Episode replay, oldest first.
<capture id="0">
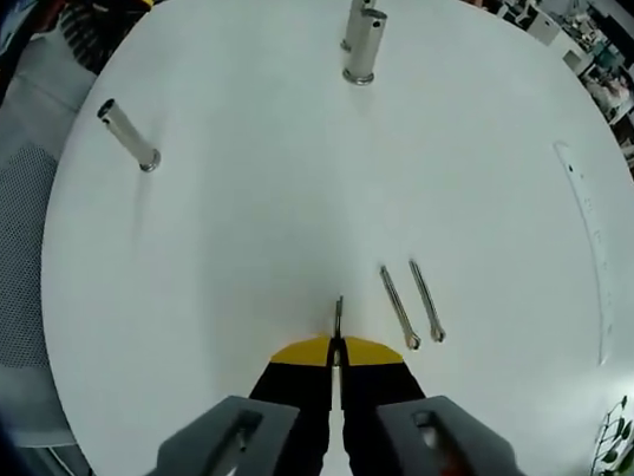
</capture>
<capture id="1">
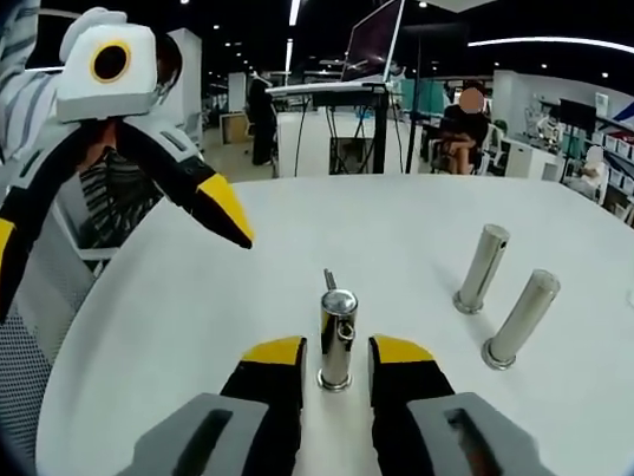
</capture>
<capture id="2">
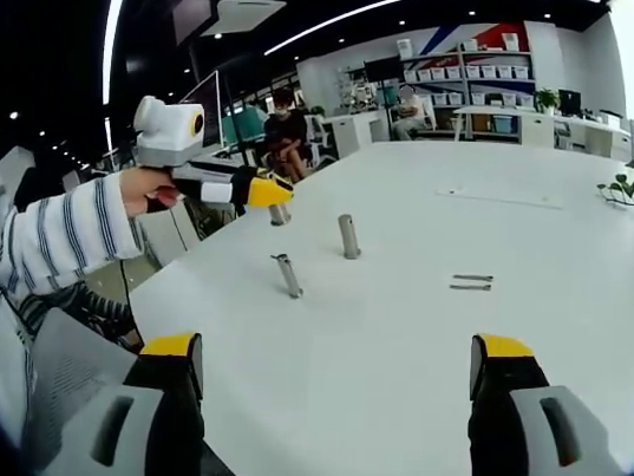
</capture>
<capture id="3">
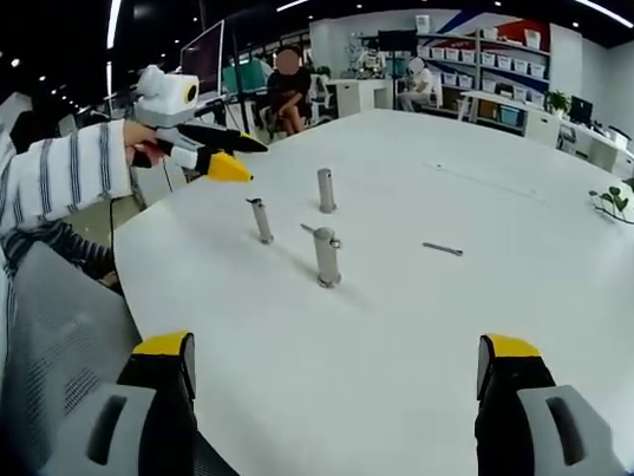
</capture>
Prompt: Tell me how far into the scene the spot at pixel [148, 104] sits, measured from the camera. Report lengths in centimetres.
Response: 21.3

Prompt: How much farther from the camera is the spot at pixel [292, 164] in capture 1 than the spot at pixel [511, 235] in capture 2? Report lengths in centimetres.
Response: 164.1

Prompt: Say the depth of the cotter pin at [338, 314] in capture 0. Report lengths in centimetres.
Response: 12.9

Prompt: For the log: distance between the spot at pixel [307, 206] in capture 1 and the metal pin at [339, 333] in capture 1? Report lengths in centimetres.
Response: 24.9

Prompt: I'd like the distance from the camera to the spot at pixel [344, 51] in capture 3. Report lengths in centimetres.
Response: 469.7

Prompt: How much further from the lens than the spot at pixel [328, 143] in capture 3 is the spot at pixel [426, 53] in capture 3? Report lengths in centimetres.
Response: 312.4

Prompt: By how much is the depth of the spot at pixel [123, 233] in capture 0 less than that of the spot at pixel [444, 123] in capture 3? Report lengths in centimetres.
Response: 67.5

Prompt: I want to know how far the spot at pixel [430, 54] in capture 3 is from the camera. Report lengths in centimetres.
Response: 374.7

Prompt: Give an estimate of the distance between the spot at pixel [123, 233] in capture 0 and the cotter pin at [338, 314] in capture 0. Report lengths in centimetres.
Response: 15.0

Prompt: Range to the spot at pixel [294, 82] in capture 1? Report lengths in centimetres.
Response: 448.6

